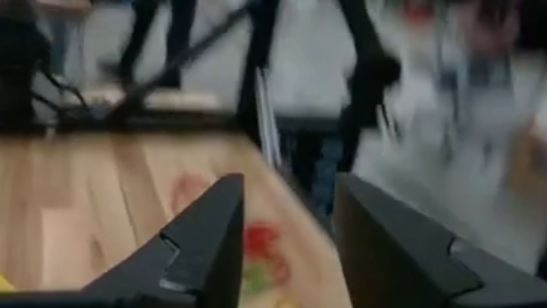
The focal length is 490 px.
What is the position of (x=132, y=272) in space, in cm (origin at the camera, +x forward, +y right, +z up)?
(6.4, -1.9, -1.5)

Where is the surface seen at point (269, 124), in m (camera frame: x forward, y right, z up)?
(0.741, -0.007, 0.046)

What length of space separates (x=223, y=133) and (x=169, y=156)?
0.422 feet

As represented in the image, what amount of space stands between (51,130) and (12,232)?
23.5 centimetres

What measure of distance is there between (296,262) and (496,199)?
1898 mm

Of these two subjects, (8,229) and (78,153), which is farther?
(78,153)

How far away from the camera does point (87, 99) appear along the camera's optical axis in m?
0.72

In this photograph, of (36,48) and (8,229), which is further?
(36,48)

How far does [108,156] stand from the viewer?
2.138 ft

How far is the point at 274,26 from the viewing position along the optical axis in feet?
2.42

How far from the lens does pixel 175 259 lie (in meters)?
0.07

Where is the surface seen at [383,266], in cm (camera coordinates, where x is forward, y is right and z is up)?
(8.0, 1.7, -1.8)

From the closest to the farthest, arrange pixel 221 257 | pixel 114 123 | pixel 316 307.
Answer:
pixel 221 257, pixel 316 307, pixel 114 123

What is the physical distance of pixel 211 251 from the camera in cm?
7.0

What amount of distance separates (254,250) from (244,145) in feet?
0.85

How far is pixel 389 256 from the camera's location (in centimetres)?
7.7

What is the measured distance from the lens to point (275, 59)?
0.77 metres

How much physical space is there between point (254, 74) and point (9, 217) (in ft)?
1.34

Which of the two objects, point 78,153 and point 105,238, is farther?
point 78,153

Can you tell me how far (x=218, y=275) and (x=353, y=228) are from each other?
0.109ft

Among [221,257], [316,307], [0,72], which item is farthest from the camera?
[0,72]

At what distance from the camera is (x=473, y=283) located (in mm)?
63

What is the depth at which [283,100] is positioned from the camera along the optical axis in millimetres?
910
